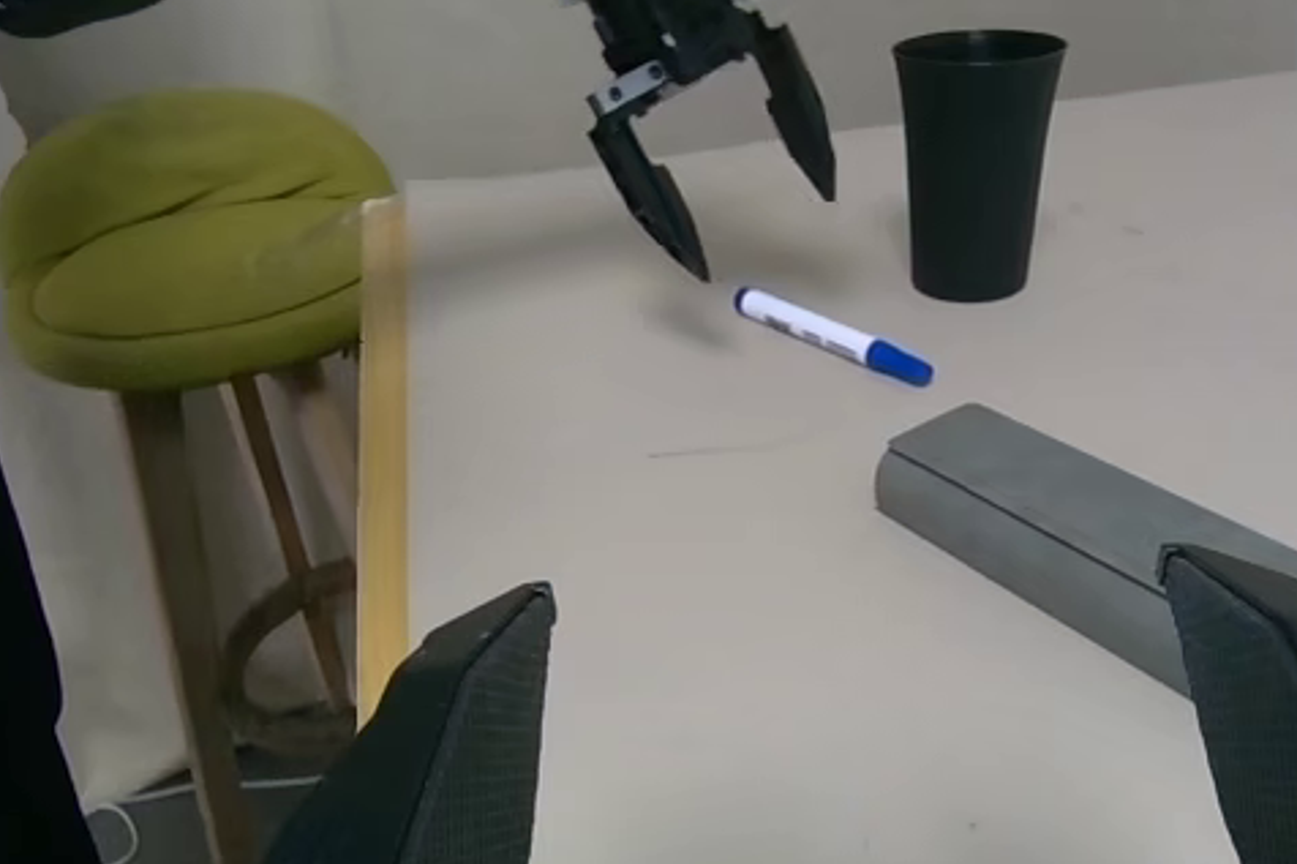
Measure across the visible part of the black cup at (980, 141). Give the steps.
True size ≈ 13.3 cm
Edge pixels: (980, 31), (980, 301)
Size in the image = 301 - 31 = 270 px
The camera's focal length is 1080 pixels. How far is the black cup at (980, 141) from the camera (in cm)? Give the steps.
Distance from the camera = focal length · true size / size in the image = 1080 · 13.3 / 270 = 53.2 cm
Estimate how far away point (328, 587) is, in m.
1.293
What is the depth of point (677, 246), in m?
0.458
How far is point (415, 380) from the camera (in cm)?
51.6
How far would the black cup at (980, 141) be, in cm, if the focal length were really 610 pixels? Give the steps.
Distance from the camera = focal length · true size / size in the image = 610 · 13.3 / 270 = 30.0 cm
